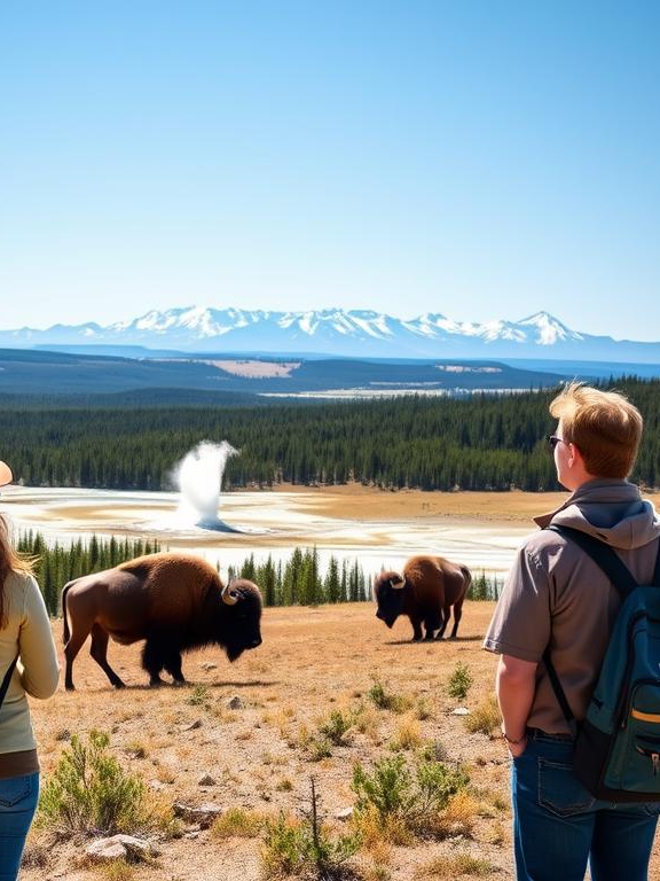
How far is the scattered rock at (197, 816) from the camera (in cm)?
738.7
